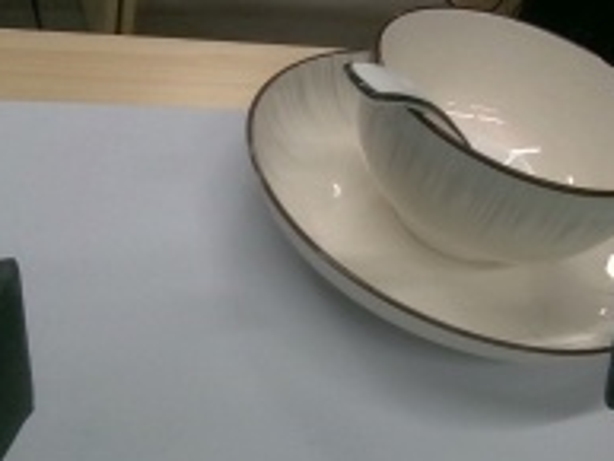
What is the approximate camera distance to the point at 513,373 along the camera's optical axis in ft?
0.832

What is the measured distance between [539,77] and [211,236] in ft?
0.491

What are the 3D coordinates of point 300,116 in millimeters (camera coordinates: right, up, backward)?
(-4, 51, -308)

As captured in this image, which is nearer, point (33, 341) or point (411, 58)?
point (33, 341)

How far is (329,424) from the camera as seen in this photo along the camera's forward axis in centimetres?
21.6

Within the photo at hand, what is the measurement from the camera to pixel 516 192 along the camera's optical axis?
216 mm

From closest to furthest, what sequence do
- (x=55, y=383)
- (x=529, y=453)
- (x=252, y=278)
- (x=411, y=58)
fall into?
1. (x=55, y=383)
2. (x=529, y=453)
3. (x=252, y=278)
4. (x=411, y=58)

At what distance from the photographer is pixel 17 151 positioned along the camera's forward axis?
26.8 cm

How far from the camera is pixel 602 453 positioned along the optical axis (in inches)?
9.38

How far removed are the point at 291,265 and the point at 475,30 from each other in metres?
0.124

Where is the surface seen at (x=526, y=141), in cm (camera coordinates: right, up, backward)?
(9.0, 3.7, -29.5)

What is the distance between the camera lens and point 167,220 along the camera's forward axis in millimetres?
262

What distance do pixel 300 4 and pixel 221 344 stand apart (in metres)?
1.905

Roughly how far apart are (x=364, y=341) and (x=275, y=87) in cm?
11.6

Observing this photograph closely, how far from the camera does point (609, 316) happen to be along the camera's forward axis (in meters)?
0.264

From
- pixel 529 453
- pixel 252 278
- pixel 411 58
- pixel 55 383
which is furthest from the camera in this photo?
pixel 411 58

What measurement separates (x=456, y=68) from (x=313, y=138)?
6.6 centimetres

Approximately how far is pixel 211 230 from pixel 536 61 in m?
0.150

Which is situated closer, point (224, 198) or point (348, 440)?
point (348, 440)

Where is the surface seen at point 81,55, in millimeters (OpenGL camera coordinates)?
(-124, 96, -369)

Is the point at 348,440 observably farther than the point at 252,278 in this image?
No

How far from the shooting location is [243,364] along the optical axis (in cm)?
22.3

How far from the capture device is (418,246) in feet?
0.923
